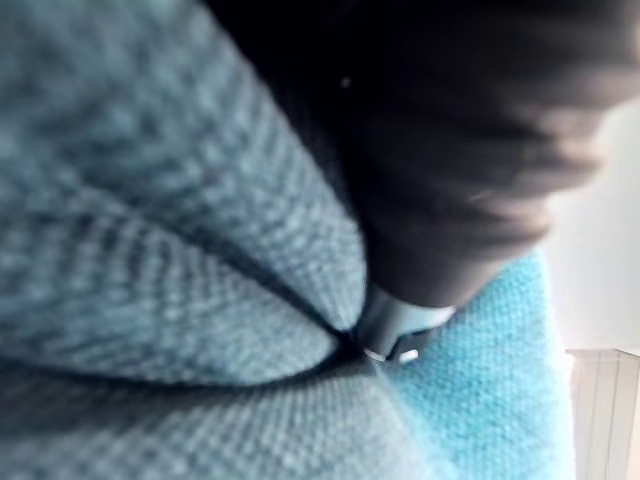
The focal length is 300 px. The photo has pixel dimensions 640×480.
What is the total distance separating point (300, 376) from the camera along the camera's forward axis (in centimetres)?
5.2

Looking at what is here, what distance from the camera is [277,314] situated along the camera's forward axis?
0.155 feet

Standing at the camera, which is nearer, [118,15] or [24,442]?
[24,442]

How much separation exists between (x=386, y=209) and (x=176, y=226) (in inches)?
1.38

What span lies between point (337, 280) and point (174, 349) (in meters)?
0.027

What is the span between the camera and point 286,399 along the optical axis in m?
0.047

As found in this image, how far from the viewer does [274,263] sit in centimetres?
4.4

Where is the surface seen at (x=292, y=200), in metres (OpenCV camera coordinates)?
(-0.005, -0.007, 0.041)

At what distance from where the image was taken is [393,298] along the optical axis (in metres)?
0.068

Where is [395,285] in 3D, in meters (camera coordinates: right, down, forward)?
(0.015, 0.008, 0.066)

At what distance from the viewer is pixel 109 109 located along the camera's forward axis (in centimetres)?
2.7

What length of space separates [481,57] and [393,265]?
0.121ft

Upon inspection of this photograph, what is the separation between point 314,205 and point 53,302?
3.1 cm

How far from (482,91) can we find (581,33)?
1.1 cm

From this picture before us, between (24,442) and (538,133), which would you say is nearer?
(24,442)

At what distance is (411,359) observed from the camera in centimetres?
7.7

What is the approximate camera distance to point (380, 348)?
77 millimetres

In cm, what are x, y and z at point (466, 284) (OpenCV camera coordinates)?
(2.9, 0.7, 6.3)

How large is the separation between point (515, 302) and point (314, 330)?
0.175 feet

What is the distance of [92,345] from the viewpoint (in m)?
0.032

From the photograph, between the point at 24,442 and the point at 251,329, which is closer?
the point at 24,442
